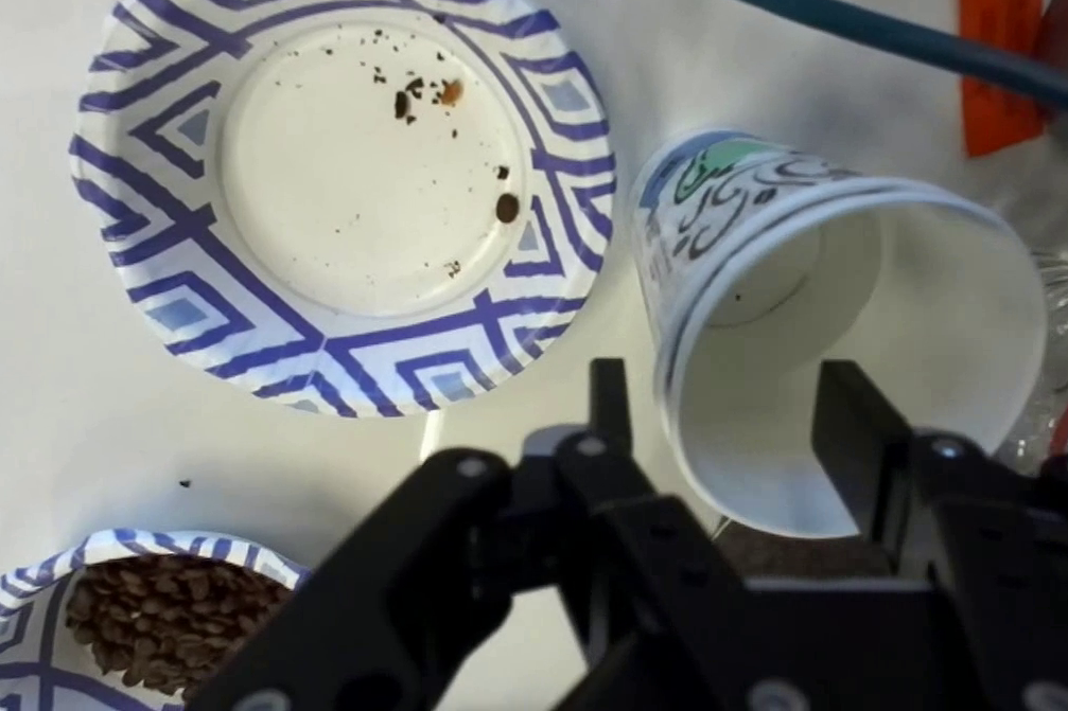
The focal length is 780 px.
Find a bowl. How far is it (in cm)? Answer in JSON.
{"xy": [351, 180], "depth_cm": 25.9}
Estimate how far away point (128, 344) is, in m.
0.278
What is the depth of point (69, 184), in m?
0.250
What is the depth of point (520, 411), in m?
0.314
